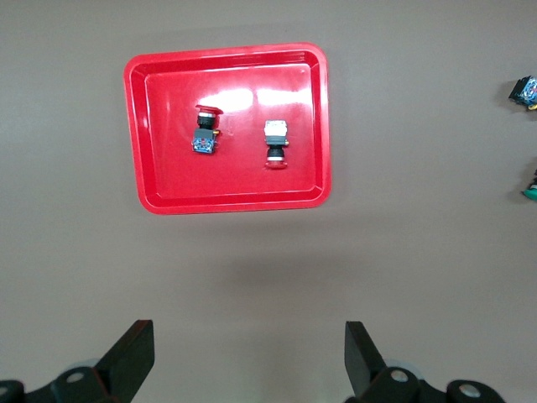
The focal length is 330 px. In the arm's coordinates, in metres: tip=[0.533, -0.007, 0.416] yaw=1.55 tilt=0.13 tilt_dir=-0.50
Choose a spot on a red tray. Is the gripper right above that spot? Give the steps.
Red tray: at (226, 189)
Going straight down, the gripper lands at: (279, 192)
Error right in the picture: about -0.092 m
Error up in the picture: about 0.007 m
Picture right, in the arm's axes = (cos(yaw), sin(yaw)) = (cos(1.55), sin(1.55)) = (0.021, 1.000)
Picture up, in the arm's axes = (-sin(yaw), cos(yaw)) = (-1.000, 0.021)
Move = error right * picture right + error up * picture up = -0.092 * (0.021, 1.000) + 0.007 * (-1.000, 0.021) = (-0.009, -0.092) m
New position = tip + move = (0.533, -0.007) + (-0.009, -0.092) = (0.524, -0.099) m
Length of the move = sqrt((-0.009)^2 + (-0.092)^2) = 0.092 m
Lined up (within 0.02 m)? 0.092 >= 0.02, so no
